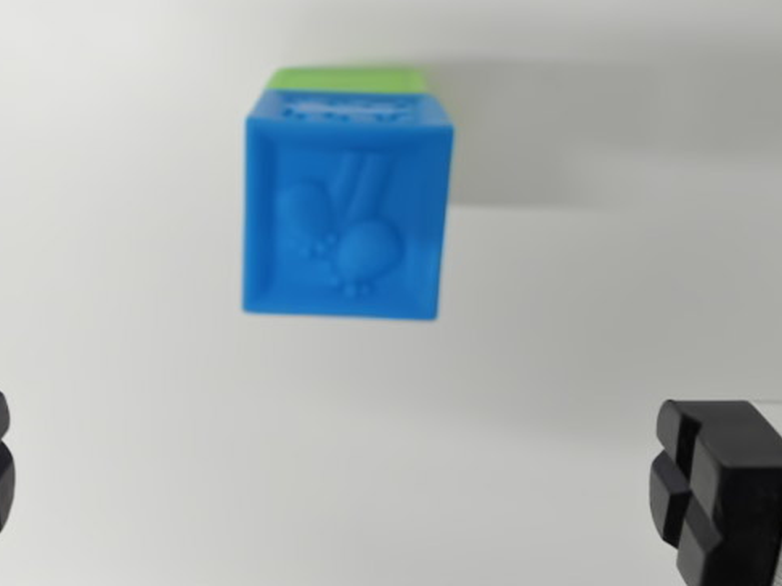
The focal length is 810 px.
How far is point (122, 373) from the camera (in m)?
0.348
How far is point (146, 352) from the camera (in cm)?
34.5
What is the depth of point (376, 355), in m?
0.344
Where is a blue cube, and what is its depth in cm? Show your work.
Position in the image: (346, 201)
Opposite edges: (245, 200), (444, 207)
Size in pixels = sqrt((444 - 245)^2 + (207 - 200)^2) = 199 px
Real size ≈ 5.2 cm
Depth = focal length * real size / size in pixels = 810 * 5.2 / 199 = 21.2 cm
